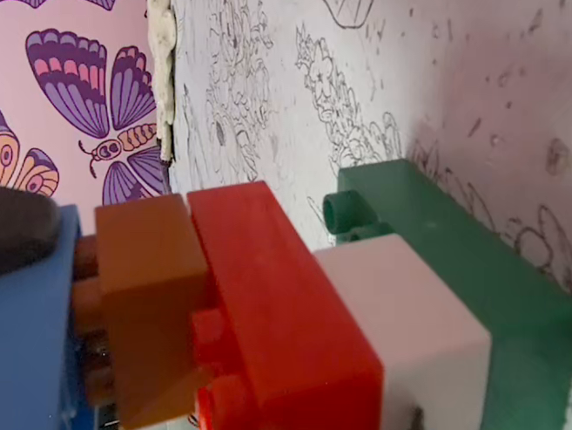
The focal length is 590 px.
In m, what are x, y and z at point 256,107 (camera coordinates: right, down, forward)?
(-0.014, -0.051, 0.290)

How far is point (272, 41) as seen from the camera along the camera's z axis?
0.250 metres

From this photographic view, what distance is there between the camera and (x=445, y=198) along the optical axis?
0.133m

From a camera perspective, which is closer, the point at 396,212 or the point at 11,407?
the point at 11,407

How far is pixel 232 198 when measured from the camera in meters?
0.134

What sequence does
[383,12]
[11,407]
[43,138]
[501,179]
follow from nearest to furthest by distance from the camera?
[11,407], [501,179], [383,12], [43,138]

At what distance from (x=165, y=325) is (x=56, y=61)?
2.255ft

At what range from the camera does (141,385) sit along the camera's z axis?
0.385ft

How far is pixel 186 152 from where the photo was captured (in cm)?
55.5

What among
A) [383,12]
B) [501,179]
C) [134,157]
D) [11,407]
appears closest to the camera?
[11,407]

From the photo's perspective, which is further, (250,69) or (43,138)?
(43,138)

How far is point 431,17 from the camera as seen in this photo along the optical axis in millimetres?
129

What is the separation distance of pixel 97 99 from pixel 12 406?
715mm

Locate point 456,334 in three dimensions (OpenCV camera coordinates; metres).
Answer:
(0.028, 0.017, 0.097)

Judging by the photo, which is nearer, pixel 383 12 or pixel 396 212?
pixel 396 212

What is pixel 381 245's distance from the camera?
118mm

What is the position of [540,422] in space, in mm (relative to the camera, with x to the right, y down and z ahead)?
(45, 34, 108)

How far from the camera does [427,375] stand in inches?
3.73

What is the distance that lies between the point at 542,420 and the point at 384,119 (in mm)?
81

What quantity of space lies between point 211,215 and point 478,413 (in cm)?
6.3

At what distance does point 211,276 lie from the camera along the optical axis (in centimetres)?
11.2

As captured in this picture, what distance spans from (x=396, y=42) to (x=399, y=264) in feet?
0.200
